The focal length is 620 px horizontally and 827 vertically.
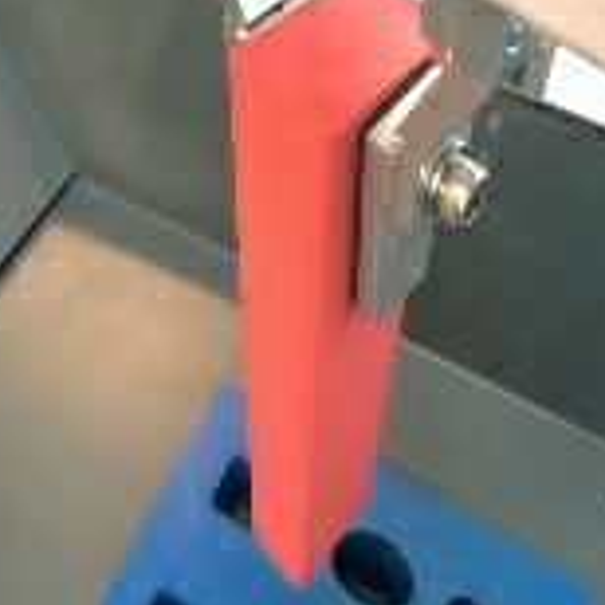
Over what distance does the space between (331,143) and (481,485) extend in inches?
12.76

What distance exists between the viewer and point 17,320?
1.479 feet

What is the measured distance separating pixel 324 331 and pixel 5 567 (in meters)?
0.309

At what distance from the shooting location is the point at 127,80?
1.523 ft

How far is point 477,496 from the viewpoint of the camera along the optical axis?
0.392m

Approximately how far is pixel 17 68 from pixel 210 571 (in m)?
0.358

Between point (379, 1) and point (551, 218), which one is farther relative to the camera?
point (551, 218)

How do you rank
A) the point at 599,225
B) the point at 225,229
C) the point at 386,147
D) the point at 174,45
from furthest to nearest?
the point at 225,229 → the point at 174,45 → the point at 599,225 → the point at 386,147

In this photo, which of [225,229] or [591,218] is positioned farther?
[225,229]

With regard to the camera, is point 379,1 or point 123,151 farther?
point 123,151

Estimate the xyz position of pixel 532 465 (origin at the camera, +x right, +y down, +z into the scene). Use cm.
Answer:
(15.4, 8.2, 40.4)

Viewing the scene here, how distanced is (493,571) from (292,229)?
0.806 feet

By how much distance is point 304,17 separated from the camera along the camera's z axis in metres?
0.128

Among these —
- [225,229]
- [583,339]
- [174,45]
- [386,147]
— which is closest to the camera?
[386,147]

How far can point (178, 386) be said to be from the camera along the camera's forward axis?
16.79 inches

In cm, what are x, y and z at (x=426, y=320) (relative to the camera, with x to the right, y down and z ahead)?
(8.9, 1.0, 44.0)

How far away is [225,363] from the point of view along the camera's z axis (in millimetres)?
438

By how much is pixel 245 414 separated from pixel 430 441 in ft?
0.433

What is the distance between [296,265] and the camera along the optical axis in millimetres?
132

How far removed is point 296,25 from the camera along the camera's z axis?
0.415 feet

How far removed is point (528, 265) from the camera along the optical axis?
392mm

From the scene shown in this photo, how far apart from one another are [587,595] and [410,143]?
27.3 cm

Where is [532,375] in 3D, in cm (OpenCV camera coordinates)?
(15.8, 3.8, 42.0)
